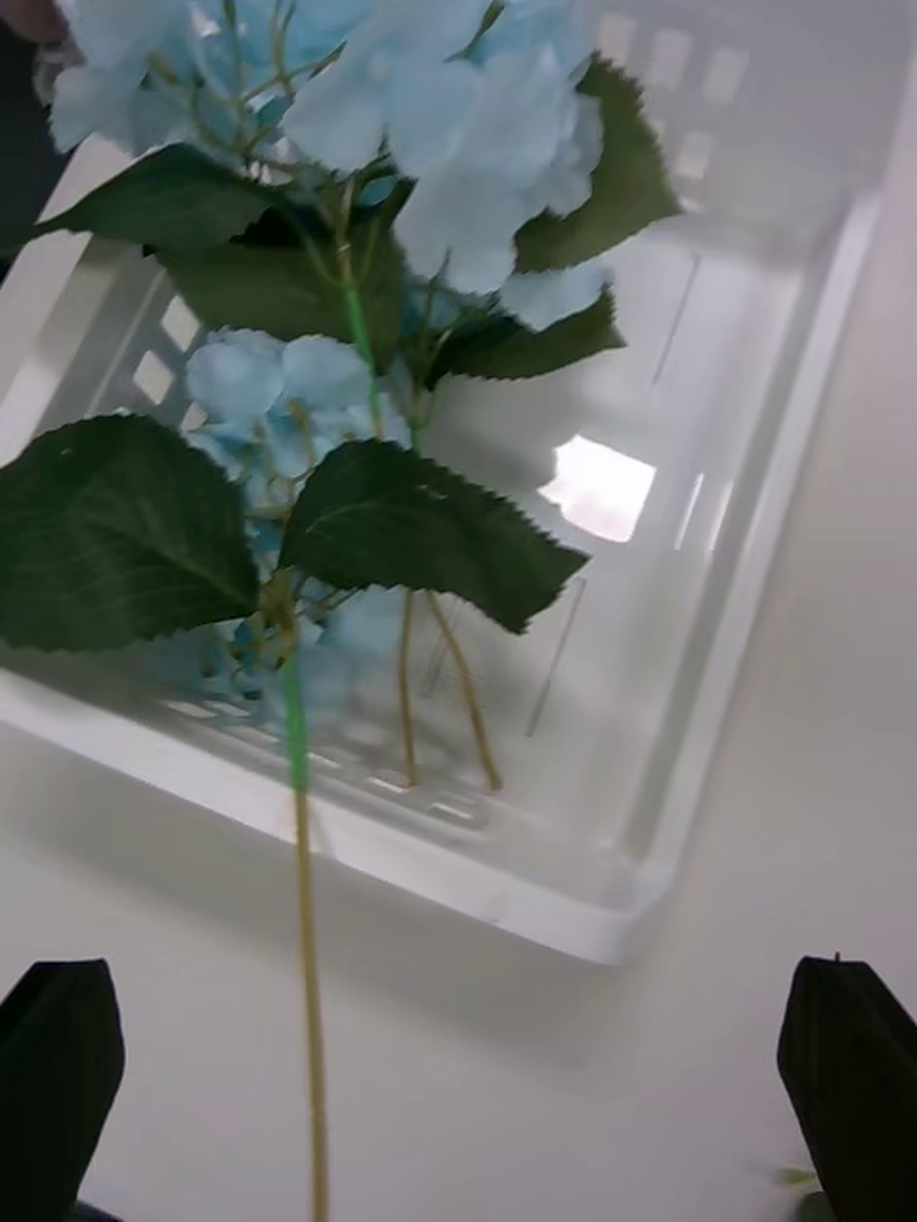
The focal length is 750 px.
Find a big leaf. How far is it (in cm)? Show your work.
Pixel: (180, 197)
Endpoints: (147, 245), (153, 153)
Size in pixels = √((153 − 147)² + (245 − 153)²) = 92 px
Physical size ≈ 3.0 cm
Depth = focal length × physical size ÷ size in pixels = 750 × 3.0 ÷ 92 = 24.5 cm
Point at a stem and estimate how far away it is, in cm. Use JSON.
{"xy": [453, 646], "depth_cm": 33.2}
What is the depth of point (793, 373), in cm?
33.7
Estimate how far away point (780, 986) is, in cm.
30.9
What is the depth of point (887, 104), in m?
0.31
